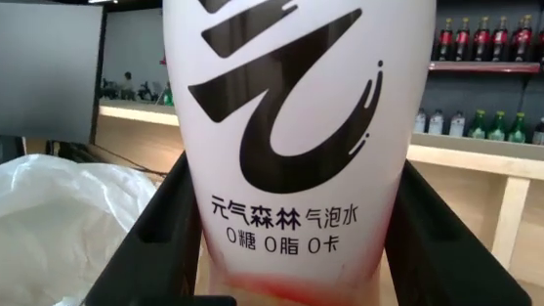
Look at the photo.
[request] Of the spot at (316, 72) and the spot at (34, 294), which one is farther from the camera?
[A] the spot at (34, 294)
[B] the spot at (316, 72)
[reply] A
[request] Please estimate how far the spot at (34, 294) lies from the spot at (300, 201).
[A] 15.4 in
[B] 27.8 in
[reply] A
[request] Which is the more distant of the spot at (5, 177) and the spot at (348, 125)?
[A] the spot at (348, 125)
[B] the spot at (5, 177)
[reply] B
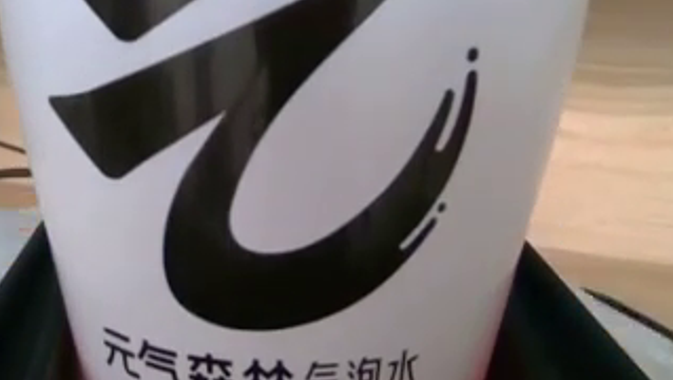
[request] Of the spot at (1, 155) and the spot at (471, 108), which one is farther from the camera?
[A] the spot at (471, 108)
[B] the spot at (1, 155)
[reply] B
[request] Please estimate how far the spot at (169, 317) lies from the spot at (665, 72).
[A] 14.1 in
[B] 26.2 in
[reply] A
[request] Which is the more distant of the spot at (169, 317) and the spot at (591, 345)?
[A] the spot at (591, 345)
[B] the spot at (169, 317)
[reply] A
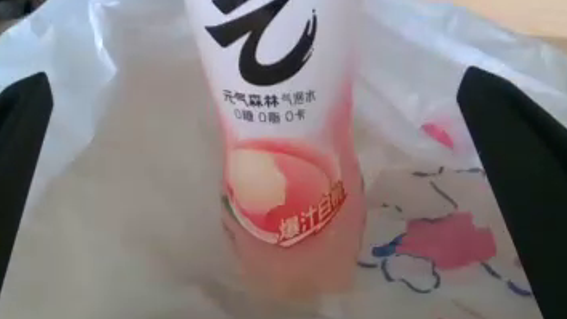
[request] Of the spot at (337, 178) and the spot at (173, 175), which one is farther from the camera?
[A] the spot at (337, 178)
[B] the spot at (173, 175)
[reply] B
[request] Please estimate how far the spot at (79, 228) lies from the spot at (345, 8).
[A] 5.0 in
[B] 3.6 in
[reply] A
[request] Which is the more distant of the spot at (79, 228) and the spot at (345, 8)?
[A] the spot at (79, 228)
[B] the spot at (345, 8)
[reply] A
